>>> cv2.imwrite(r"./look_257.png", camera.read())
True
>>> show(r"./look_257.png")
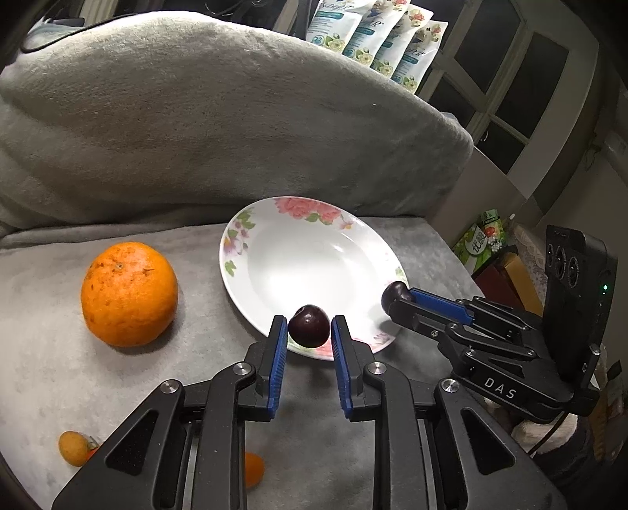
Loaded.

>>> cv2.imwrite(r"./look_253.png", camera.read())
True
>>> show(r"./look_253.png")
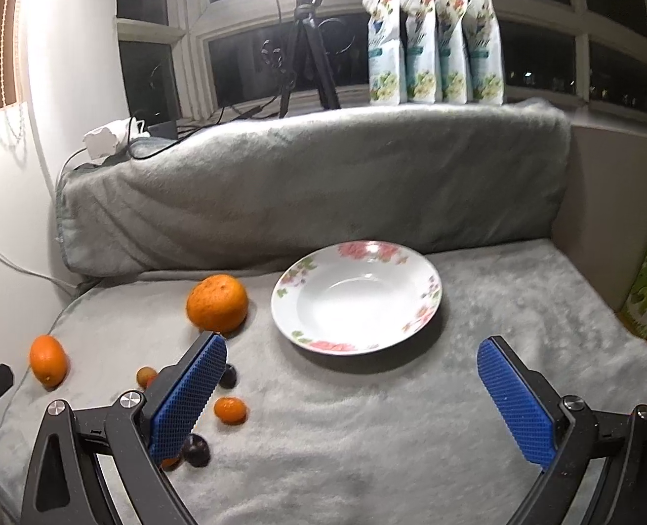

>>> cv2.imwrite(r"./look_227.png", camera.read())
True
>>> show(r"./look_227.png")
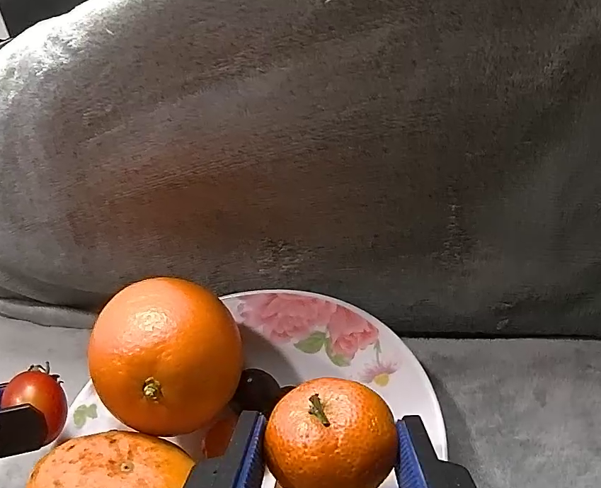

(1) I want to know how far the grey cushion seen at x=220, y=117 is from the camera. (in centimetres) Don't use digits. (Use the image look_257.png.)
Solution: Fifteen centimetres
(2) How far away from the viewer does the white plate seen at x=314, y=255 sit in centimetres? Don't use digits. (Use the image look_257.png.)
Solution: Twenty-five centimetres
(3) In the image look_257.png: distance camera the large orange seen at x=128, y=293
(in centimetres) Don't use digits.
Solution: Eleven centimetres
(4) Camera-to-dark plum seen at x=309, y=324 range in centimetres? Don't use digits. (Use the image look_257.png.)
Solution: Twelve centimetres
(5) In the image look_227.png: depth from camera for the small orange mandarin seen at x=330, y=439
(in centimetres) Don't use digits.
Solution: Ten centimetres
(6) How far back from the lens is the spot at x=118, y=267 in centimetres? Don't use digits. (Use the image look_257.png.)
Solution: Eleven centimetres
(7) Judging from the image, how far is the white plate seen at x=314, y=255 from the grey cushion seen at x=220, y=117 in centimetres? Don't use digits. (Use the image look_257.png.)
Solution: Sixteen centimetres
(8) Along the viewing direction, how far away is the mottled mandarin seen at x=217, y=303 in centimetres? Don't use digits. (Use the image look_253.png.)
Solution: Thirty-one centimetres
